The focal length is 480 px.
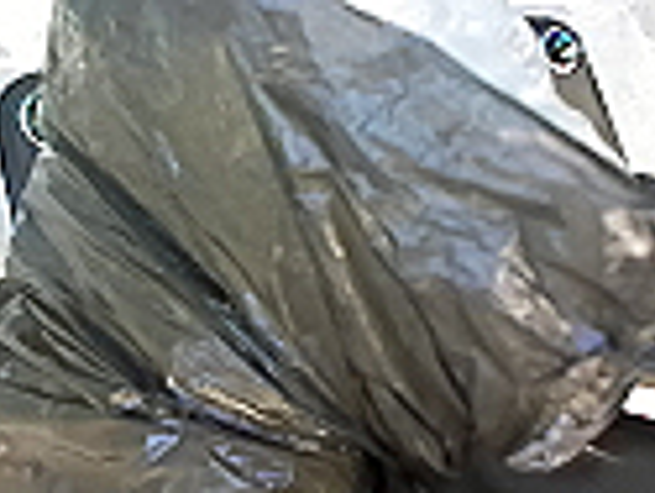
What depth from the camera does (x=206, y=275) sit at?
14.5 cm

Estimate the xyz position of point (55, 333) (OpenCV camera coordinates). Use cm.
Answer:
(-9.0, 2.9, 15.6)

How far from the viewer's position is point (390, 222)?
0.13 meters

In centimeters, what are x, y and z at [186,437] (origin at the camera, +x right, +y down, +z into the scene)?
(-4.1, 5.5, 13.7)

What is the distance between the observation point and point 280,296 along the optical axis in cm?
13.7

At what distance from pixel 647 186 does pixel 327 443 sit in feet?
0.39

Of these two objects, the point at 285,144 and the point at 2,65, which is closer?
the point at 285,144

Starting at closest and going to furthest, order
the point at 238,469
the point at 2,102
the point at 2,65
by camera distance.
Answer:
the point at 238,469
the point at 2,102
the point at 2,65

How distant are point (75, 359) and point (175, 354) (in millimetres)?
36

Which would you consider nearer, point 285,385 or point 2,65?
point 285,385

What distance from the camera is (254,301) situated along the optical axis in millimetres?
139

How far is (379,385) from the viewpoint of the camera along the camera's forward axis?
13.7 cm

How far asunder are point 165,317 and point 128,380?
2.2 centimetres

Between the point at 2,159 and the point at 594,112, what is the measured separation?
0.65 m

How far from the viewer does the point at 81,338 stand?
0.15m

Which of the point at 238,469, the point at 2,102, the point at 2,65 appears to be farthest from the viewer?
the point at 2,65

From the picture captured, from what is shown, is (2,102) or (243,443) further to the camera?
(2,102)

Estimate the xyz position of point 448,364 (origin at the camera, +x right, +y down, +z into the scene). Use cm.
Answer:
(3.4, 3.3, 13.4)

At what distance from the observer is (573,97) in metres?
0.59

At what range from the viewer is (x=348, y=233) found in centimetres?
13.5

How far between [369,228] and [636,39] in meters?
1.24

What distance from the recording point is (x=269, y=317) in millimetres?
138

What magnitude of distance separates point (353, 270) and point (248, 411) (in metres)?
0.05
